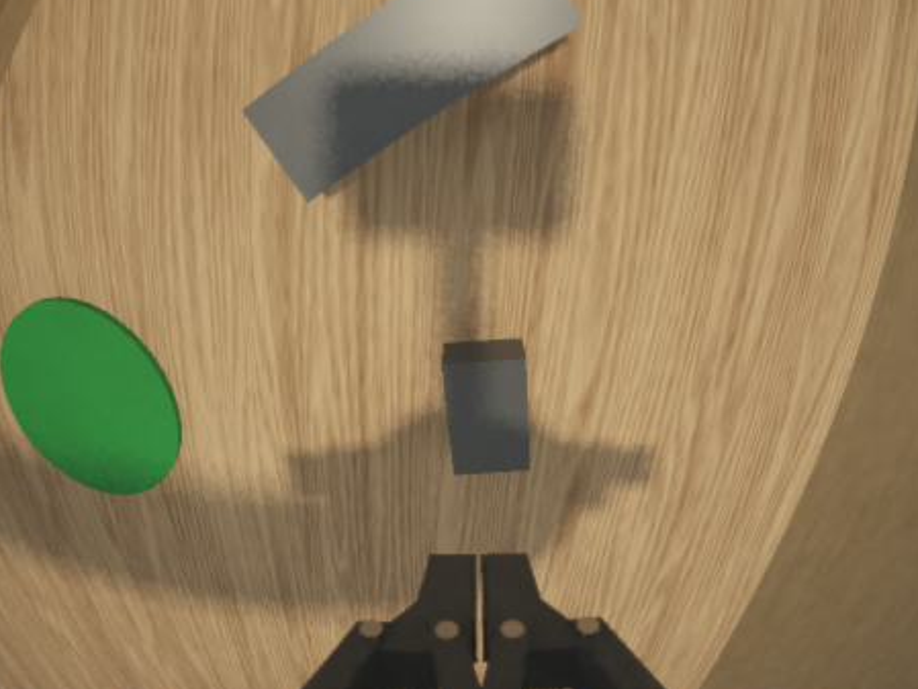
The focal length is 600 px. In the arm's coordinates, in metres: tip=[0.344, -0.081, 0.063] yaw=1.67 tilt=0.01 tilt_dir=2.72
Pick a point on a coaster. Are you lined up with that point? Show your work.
Coaster: at (90, 395)
Where the gripper would land: (474, 422)
Gap right in the image ~ -0.156 m
Gap up in the image ~ 0.001 m
Image right, in the arm's axes = (cos(yaw), sin(yaw)) = (cos(1.67), sin(1.67)) = (-0.099, 0.995)
Image up, in the arm's axes = (-sin(yaw), cos(yaw)) = (-0.995, -0.099)
Move = gap right * image right + gap up * image up = -0.156 * (-0.099, 0.995) + 0.001 * (-0.995, -0.099) = (0.014, -0.155) m
New position = tip + move = (0.344, -0.081) + (0.014, -0.155) = (0.358, -0.236) m
Distance to move = sqrt(0.014**2 + (-0.155)**2) = 0.156 m
Lined up (within 0.02 m)? 0.156 >= 0.02, so no
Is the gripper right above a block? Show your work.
Block: at (487, 405)
Where the gripper would land: (474, 422)
Gap right in the image ~ 0.004 m
Gap up in the image ~ 0.007 m
Image right, in the arm's axes = (cos(yaw), sin(yaw)) = (cos(1.67), sin(1.67)) = (-0.099, 0.995)
Image up, in the arm's axes = (-sin(yaw), cos(yaw)) = (-0.995, -0.099)
Move = gap right * image right + gap up * image up = 0.004 * (-0.099, 0.995) + 0.007 * (-0.995, -0.099) = (-0.007, 0.003) m
New position = tip + move = (0.344, -0.081) + (-0.007, 0.003) = (0.337, -0.078) m
Distance to move = sqrt((-0.007)**2 + 0.003**2) = 0.008 m
Lined up (within 0.02 m)? 0.008 < 0.02, so yes
